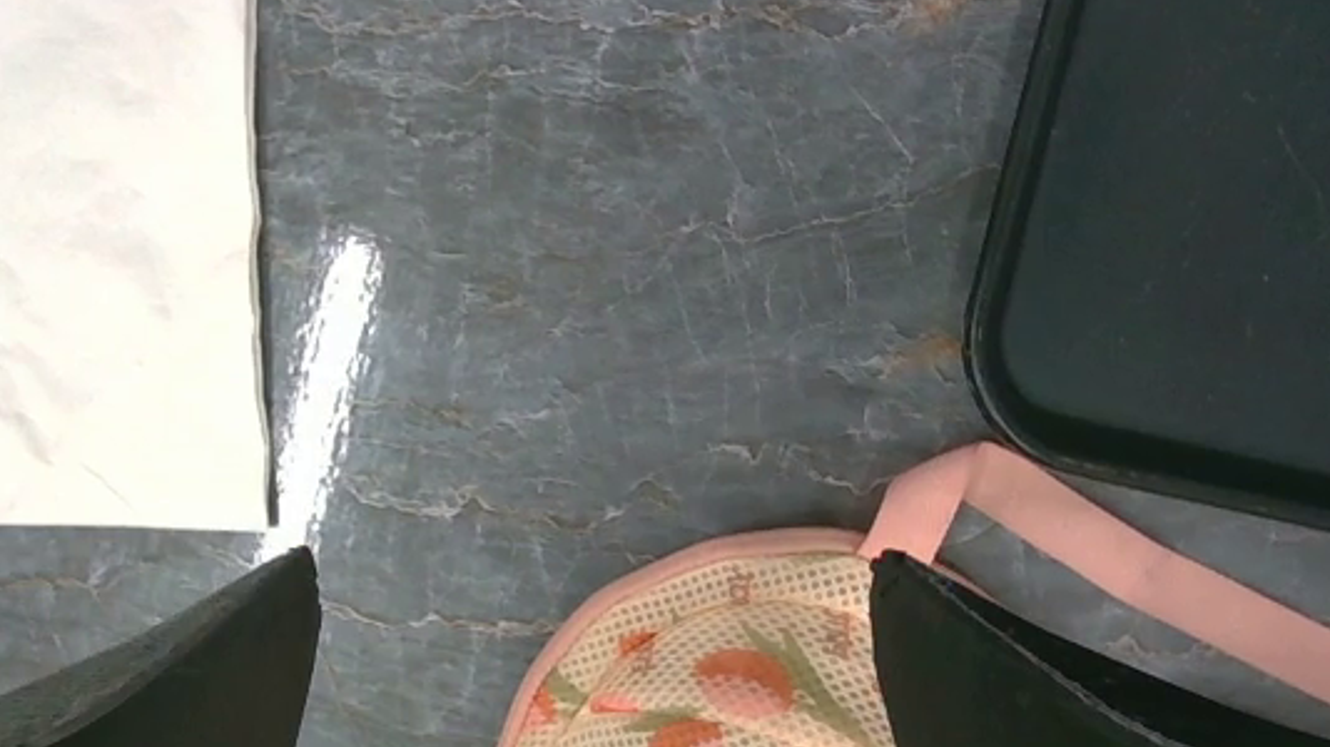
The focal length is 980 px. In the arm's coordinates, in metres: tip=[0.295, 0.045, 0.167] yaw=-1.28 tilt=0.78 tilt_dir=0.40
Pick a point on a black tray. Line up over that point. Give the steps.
Black tray: pixel (1186, 317)
Where the gripper would land: (649, 467)
Error right in the image ≈ 0.156 m
Error up in the image ≈ 0.044 m
Image right, in the arm's axes = (cos(yaw), sin(yaw)) = (cos(-1.28), sin(-1.28)) = (0.287, -0.958)
Image up, in the arm's axes = (-sin(yaw), cos(yaw)) = (0.958, 0.287)
Move = error right * image right + error up * image up = 0.156 * (0.287, -0.958) + 0.044 * (0.958, 0.287) = (0.087, -0.137) m
Goal = tip + move = (0.295, 0.045) + (0.087, -0.137) = (0.382, -0.092) m
Distance to move = sqrt(0.087^2 + (-0.137)^2) = 0.162 m
Lined up before the move (within 0.02 m)? 0.162 >= 0.02, so no
